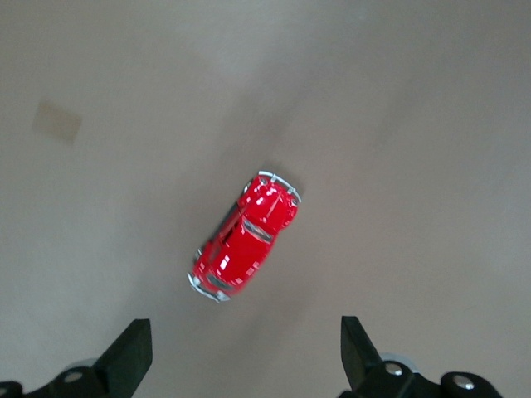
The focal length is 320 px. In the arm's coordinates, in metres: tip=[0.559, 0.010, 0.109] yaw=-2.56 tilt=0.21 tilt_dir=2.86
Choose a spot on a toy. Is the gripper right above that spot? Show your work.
Toy: pixel (246, 237)
Going straight down, the gripper lands at: (239, 258)
Error right in the picture ≈ 0.005 m
Error up in the picture ≈ 0.016 m
Picture right, in the arm's axes = (cos(yaw), sin(yaw)) = (cos(-2.56), sin(-2.56)) = (-0.836, -0.549)
Picture up, in the arm's axes = (-sin(yaw), cos(yaw)) = (0.549, -0.836)
Move = error right * picture right + error up * picture up = 0.005 * (-0.836, -0.549) + 0.016 * (0.549, -0.836) = (0.005, -0.016) m
Goal = tip + move = (0.559, 0.010) + (0.005, -0.016) = (0.564, -0.006) m
Distance to move = sqrt(0.005^2 + (-0.016)^2) = 0.017 m
Lined up (within 0.02 m)? 0.017 < 0.02, so yes
